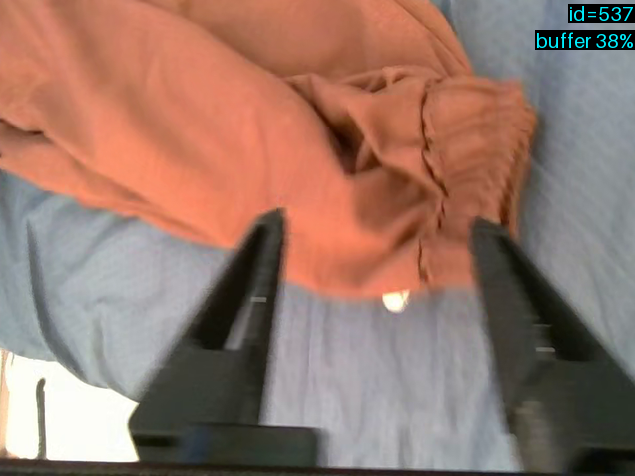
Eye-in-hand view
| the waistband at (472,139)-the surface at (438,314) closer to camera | The waistband at (472,139). |
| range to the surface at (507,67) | 8.8 inches. |
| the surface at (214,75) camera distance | 10.2 inches. |
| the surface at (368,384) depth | 10.6 inches. |
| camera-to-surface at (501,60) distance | 8.8 inches. |
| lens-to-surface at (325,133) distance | 9.2 inches. |
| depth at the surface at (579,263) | 8.2 inches. |
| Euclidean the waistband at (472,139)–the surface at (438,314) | 4.1 inches. |
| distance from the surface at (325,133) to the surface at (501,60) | 4.1 inches. |
